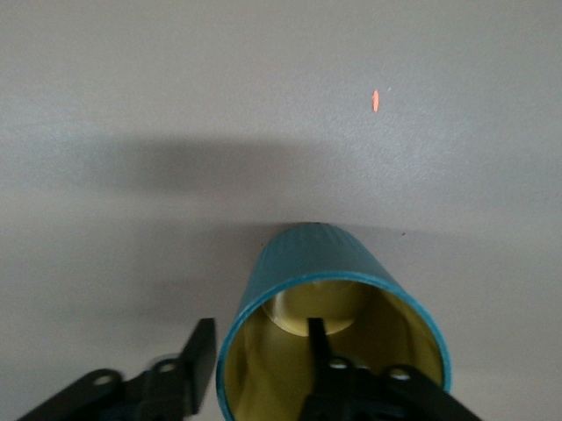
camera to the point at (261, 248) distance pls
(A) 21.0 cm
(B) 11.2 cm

A

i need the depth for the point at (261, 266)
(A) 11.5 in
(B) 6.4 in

B

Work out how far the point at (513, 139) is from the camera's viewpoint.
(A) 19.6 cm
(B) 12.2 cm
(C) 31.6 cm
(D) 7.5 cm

A

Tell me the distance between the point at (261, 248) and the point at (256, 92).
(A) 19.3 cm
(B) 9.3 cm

B

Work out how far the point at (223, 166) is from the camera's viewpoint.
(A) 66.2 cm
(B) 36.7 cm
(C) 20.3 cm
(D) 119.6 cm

C

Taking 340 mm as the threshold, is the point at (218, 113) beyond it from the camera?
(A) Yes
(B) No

B

